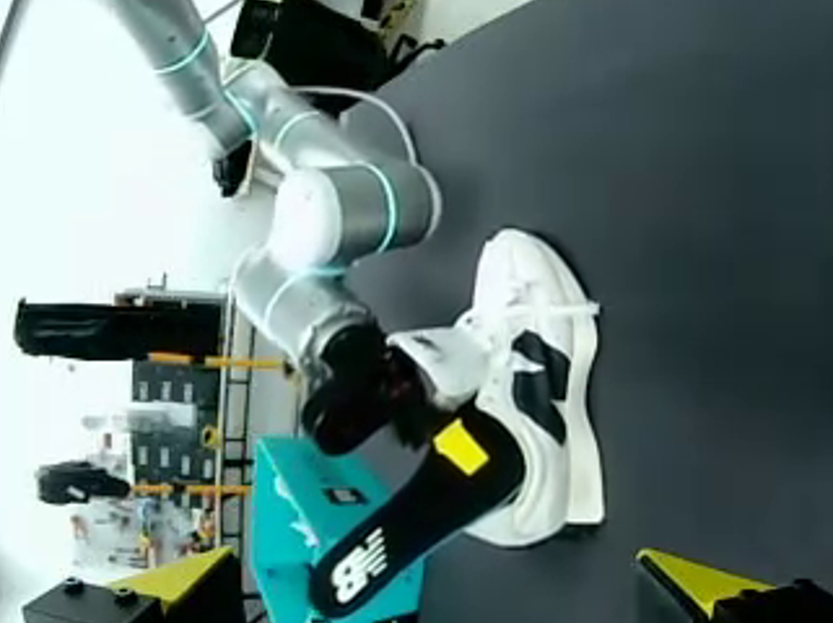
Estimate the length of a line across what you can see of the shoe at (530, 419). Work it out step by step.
Physical size: about 27.7 cm
Opposite edges: (525, 234), (534, 540)
Size in the image = sqrt((534 - 525)^2 + (540 - 234)^2) = 306 px
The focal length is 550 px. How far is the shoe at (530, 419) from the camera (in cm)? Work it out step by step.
Distance from the camera = focal length * physical size / size in the image = 550 * 27.7 / 306 = 49.8 cm
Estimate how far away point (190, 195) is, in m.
3.02
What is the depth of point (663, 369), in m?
0.40
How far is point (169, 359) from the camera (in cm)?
245.7
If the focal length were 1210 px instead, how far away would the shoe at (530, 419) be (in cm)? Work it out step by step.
Distance from the camera = focal length * physical size / size in the image = 1210 * 27.7 / 306 = 109.5 cm
